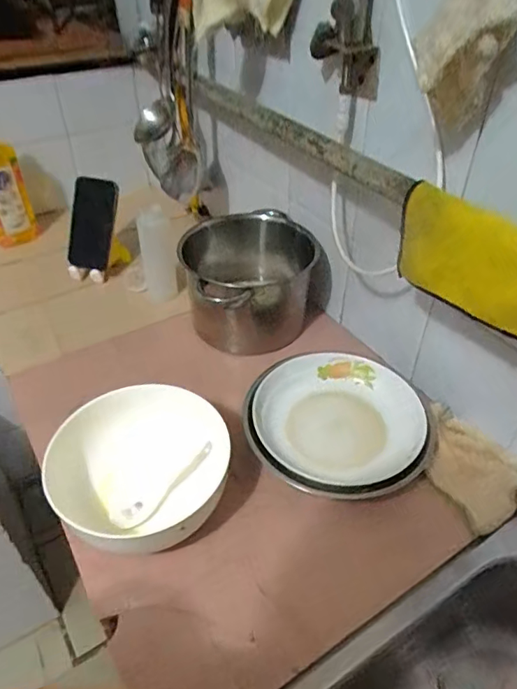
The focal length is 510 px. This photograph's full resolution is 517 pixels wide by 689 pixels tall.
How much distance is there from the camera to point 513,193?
0.470 metres

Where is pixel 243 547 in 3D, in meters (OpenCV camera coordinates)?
(-0.015, 0.208, 0.524)

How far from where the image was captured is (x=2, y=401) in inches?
45.83

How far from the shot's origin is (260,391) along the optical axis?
0.619 meters

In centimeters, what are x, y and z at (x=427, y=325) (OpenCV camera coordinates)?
(20.6, -2.3, 62.3)

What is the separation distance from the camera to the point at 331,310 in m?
0.769

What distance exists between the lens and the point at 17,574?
978mm

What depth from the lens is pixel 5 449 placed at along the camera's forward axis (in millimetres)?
1256

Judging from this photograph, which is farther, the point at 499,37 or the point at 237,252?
the point at 237,252

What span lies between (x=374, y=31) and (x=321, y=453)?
45.5 cm

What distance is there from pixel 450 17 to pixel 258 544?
0.489m

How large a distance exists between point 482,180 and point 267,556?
0.428 metres

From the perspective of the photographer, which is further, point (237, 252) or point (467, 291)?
point (237, 252)

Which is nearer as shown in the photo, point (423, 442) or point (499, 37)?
point (499, 37)

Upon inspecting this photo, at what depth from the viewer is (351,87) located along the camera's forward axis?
0.559m

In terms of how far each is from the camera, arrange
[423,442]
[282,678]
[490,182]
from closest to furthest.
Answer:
[282,678] < [490,182] < [423,442]

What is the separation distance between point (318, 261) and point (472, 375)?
0.793ft

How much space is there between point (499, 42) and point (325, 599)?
49.6cm

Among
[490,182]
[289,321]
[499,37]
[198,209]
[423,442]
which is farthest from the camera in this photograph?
[198,209]

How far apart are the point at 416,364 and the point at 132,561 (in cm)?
41.4

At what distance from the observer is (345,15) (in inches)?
19.48

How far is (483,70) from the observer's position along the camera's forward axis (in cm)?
40.2

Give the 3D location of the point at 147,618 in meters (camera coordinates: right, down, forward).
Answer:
(-0.103, 0.252, 0.470)
